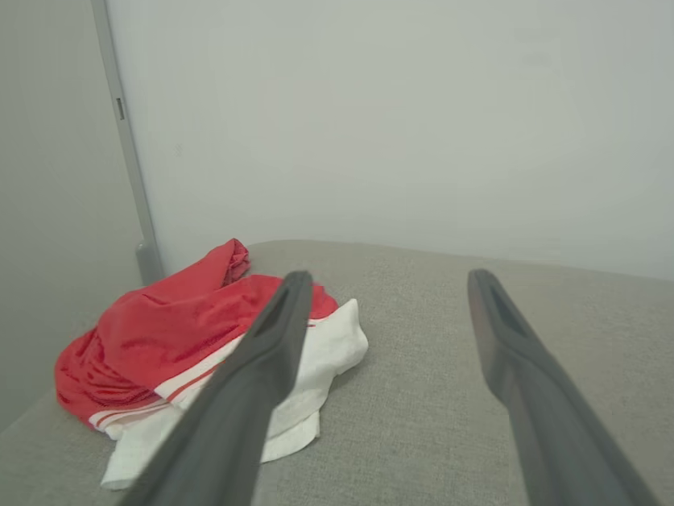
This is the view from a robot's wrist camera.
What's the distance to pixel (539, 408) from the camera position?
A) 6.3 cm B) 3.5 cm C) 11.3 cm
A
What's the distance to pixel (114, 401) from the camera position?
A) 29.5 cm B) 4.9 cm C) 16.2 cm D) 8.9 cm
A
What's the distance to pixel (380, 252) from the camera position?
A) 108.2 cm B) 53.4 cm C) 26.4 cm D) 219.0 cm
B
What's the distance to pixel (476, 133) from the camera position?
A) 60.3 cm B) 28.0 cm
A
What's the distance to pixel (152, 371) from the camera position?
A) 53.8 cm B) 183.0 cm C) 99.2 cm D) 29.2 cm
D
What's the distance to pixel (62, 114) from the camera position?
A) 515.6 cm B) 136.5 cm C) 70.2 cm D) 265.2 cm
C
